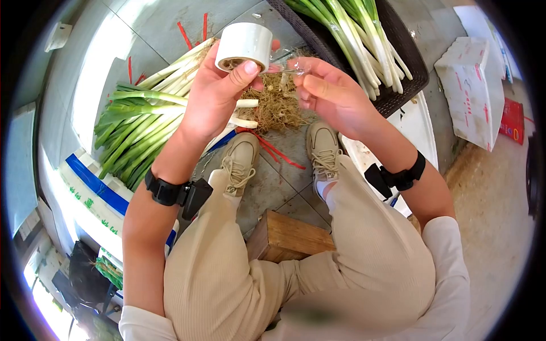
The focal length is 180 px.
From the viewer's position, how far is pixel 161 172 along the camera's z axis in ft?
0.680

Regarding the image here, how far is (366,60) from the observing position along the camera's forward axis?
389 mm

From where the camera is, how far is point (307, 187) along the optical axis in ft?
2.078

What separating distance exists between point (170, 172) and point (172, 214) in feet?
0.252

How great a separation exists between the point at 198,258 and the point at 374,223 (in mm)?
278

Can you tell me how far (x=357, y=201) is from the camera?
315mm

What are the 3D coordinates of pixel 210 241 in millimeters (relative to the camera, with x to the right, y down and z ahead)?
(-98, 101, 249)

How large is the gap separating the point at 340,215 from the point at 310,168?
0.277 meters

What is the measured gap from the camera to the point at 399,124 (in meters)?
0.537

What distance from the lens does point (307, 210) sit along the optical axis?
2.212ft

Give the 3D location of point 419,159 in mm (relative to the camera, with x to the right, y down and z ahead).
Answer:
(231, -28, 203)

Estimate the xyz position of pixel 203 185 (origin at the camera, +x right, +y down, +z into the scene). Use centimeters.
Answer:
(-10.5, 1.2, 25.2)

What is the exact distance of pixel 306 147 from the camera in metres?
0.560

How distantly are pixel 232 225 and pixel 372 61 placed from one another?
65.4cm

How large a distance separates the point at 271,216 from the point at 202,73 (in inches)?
20.78

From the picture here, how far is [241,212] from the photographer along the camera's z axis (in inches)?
26.80

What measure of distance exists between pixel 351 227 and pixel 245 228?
0.497m

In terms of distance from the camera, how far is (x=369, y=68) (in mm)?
402
